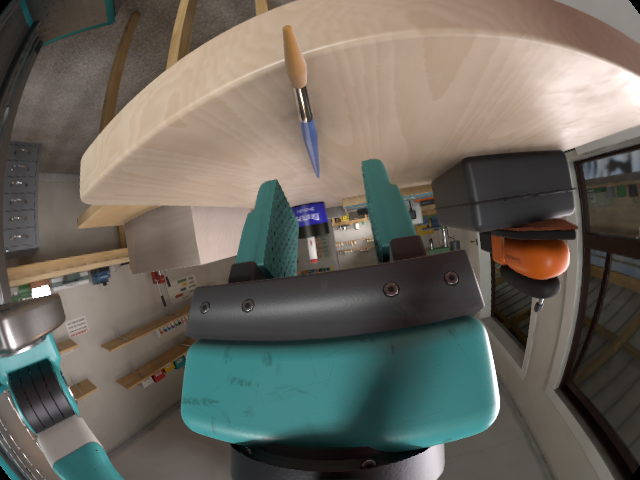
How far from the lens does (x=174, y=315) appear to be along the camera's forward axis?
1936mm

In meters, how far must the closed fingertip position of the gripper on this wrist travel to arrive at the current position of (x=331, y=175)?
0.158

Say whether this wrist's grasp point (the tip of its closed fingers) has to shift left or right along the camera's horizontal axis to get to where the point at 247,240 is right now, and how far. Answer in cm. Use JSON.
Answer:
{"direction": "left", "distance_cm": 3.4}

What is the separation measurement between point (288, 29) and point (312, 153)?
0.112 m

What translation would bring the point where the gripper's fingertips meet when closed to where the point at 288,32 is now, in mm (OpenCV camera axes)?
(-12, -28, -86)

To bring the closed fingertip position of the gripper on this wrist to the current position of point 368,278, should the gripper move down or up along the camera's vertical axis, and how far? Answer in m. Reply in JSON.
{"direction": "down", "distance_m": 0.036}

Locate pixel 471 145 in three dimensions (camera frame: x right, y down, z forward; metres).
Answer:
(0.160, -0.100, 0.200)

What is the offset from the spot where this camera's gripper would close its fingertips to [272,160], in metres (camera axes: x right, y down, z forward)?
(-0.041, -0.038, 0.049)

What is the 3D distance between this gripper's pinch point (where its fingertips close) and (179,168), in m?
0.106

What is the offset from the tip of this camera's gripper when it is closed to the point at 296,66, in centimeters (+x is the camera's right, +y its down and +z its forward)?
(-1.1, -2.8, -7.1)

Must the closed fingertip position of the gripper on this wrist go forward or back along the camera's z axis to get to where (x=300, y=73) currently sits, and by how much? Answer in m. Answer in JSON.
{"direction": "back", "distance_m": 0.067}

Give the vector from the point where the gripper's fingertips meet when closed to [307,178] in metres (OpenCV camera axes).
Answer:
(-0.018, -0.048, 0.142)

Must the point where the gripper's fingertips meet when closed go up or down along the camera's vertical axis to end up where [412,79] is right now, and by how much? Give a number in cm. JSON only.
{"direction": "up", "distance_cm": 4.7}

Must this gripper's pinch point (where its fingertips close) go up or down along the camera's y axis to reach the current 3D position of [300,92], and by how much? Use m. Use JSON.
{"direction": "up", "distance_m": 0.029}

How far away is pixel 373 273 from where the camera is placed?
0.066m

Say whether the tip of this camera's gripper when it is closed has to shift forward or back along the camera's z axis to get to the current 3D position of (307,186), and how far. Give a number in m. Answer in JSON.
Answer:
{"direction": "forward", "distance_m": 0.195}

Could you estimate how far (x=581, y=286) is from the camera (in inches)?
22.36

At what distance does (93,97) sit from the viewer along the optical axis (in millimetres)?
590
